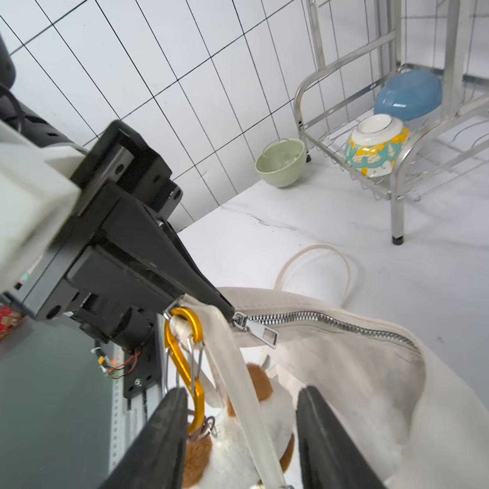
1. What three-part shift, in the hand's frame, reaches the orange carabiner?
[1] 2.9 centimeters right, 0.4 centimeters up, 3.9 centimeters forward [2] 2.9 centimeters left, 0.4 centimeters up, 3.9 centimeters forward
2
